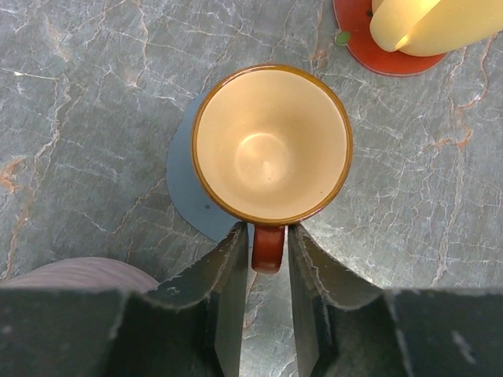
how far is the orange-rimmed cup at pixel x=271, y=131 in front of gripper along the direction its pointing
Use cm. Roughly is fine. 2 centimetres.
Is the gripper lined up with the orange-rimmed cup at pixel x=271, y=131 to within 2 centimetres? Answer yes or no. No.
How much lateral travel brings the tool tip in line with the red coaster at pixel x=396, y=63? Use cm. Roughly is fine. Right by 8 centimetres.
Can you see if the grey-blue coaster at pixel x=200, y=211 is left of the fingertips? Answer yes or no. Yes.
Can you tell how far the red coaster at pixel x=396, y=63 is from the camera? Use cm. Roughly is fine. 20 centimetres.
